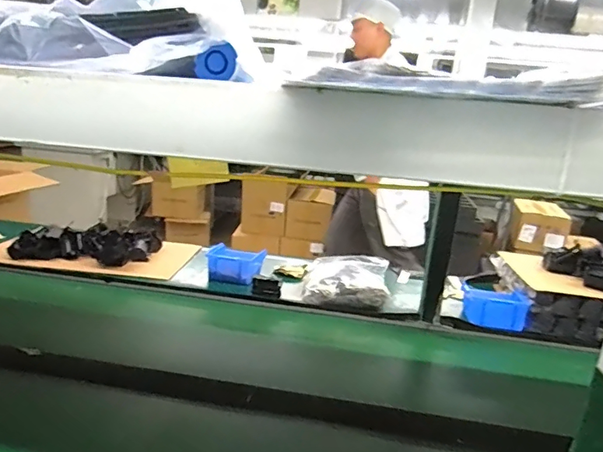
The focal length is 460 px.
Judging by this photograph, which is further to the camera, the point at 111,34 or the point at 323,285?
the point at 323,285

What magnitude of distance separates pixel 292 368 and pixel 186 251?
1.758ft

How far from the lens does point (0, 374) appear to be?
821 millimetres

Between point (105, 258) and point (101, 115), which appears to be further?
point (105, 258)

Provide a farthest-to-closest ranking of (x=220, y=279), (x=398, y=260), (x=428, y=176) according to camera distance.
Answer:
1. (x=398, y=260)
2. (x=220, y=279)
3. (x=428, y=176)

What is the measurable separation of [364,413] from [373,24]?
1.894 metres

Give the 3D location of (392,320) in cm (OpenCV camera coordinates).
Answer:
(20.7, 21.5, 104.6)

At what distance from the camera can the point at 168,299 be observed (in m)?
1.069

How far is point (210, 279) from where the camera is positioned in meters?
1.172

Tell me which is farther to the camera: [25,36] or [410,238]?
[410,238]

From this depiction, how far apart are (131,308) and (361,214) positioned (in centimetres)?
149.3

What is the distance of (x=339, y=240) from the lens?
2.577 m

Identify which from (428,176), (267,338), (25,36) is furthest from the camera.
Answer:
(267,338)

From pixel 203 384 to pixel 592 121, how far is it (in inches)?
26.98

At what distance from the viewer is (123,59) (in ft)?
1.122

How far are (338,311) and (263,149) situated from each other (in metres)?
0.808

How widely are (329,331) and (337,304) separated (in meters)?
0.063

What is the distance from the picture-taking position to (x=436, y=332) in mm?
1019

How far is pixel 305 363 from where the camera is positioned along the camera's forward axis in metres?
1.016

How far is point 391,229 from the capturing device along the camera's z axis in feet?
7.419

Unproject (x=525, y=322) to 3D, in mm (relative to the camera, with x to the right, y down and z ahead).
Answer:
(494, 213, 1020)

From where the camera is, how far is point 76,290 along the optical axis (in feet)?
3.411

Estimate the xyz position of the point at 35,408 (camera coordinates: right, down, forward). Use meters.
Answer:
(-0.481, 0.330, 0.835)
